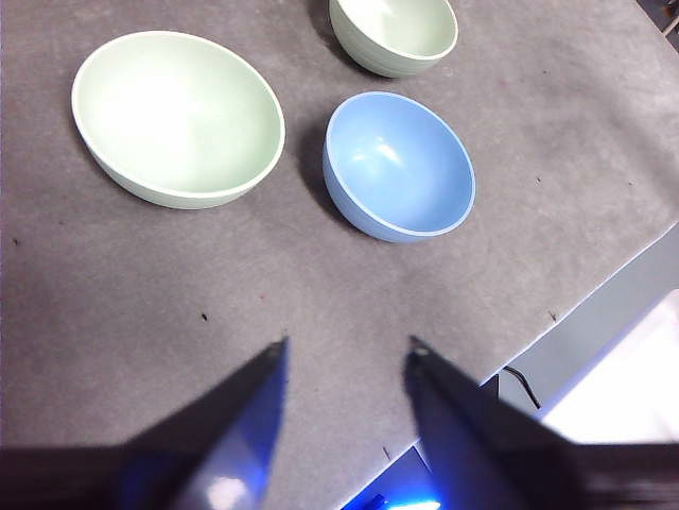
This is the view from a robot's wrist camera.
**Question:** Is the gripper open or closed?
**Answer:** It's open.

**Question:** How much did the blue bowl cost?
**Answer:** The photo can't tell me what the blue bowl cost.

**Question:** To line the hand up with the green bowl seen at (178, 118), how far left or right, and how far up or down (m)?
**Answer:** left 0.134 m and up 0.039 m

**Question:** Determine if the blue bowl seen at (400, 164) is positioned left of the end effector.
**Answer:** no

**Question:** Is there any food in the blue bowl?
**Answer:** No, it's empty.

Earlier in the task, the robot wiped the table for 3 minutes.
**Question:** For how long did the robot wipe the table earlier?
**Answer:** 3 minutes.

